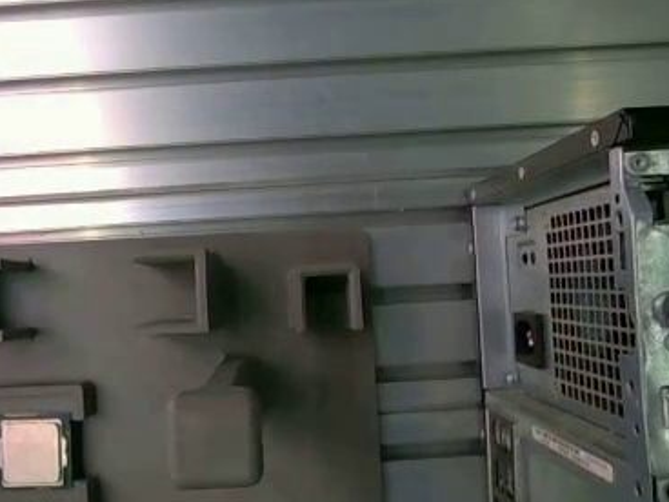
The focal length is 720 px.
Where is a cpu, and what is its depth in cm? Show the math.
Pixel: (31, 451)
Edges: (33, 417), (33, 488)
Span in pixels = 488 - 417 = 71 px
Real span: about 3.5 cm
Depth = focal length * real span / span in pixels = 720 * 3.5 / 71 = 35.5 cm
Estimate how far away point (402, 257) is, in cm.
37.0
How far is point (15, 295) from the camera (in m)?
0.37
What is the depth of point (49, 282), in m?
0.37
